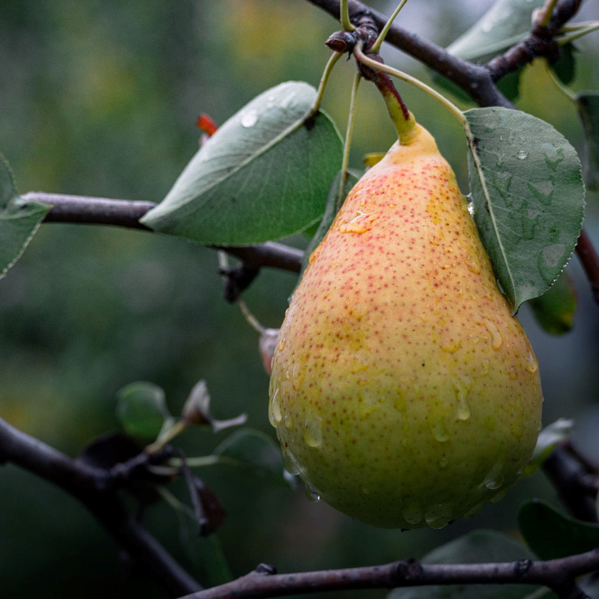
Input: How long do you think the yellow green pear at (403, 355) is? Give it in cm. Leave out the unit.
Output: 9.8
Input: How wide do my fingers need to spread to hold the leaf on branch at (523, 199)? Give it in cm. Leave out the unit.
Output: 2.8
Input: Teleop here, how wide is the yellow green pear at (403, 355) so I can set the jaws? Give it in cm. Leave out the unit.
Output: 6.4
